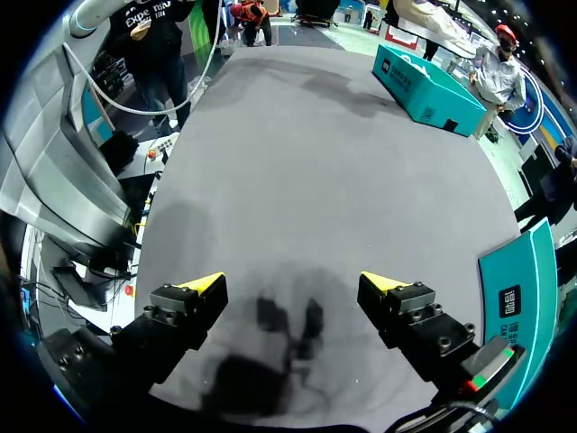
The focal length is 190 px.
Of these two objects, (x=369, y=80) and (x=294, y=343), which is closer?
(x=294, y=343)

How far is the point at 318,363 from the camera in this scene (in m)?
0.174

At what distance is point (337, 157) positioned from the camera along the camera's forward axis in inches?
13.02

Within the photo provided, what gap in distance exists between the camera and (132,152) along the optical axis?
24.41 inches

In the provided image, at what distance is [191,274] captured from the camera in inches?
8.82

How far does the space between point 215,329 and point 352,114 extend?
0.498 meters

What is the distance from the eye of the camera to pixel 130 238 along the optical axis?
47.5 centimetres

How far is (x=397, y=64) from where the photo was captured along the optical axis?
418 mm

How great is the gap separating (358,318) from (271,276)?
0.126 m

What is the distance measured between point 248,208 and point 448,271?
0.349 m

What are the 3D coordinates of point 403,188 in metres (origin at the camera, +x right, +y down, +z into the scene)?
(0.202, -0.035, 0.305)

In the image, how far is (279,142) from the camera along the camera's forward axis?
34.4cm

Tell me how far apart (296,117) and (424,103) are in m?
0.355

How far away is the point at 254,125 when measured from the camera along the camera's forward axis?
0.369 meters

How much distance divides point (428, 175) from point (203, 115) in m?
0.538

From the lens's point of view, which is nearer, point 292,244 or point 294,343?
point 294,343

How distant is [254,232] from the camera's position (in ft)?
0.848

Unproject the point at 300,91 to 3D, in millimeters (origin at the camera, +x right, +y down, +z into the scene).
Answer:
(23, -313, 450)

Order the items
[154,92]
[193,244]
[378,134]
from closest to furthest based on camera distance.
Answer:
1. [193,244]
2. [378,134]
3. [154,92]

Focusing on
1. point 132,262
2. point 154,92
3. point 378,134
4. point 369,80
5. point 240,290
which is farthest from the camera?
point 154,92

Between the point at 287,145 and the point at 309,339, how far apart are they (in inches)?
12.39

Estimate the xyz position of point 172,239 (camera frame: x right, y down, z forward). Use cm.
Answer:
(-18.2, 4.9, 24.6)

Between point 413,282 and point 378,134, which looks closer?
point 413,282
